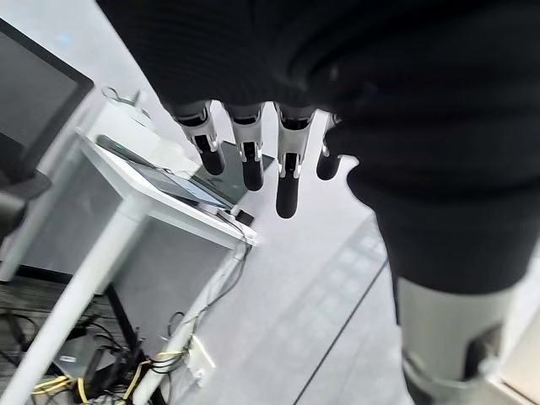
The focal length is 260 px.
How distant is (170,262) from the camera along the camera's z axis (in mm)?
1123

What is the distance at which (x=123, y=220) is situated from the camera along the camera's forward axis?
2.144 ft

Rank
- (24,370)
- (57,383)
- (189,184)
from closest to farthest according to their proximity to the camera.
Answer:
(24,370)
(57,383)
(189,184)

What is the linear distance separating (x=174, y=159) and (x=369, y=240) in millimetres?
891

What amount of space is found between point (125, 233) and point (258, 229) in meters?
0.450

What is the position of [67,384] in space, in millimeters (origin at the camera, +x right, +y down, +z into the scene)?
(-576, 459, 740)

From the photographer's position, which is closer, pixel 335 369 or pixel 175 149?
pixel 335 369

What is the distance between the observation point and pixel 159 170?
40.70 inches

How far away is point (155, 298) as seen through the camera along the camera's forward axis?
1.070 metres

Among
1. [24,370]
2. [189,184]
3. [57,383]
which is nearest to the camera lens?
[24,370]

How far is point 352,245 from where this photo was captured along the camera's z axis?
778 millimetres

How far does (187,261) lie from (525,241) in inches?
43.45

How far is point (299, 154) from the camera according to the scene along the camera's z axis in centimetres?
14.6

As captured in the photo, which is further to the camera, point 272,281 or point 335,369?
point 272,281

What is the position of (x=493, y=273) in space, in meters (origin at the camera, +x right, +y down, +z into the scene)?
(0.055, 0.013, 0.066)

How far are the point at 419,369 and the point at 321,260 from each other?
71.2cm

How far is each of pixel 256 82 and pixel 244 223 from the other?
94.9cm

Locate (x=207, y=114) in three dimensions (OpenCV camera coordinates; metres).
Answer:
(-0.032, -0.050, 0.125)

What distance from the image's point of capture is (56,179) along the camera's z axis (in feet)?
3.304

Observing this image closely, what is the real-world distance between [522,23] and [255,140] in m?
0.126

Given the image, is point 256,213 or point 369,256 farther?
point 256,213

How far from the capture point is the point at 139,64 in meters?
0.074

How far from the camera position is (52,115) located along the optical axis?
80.8 cm
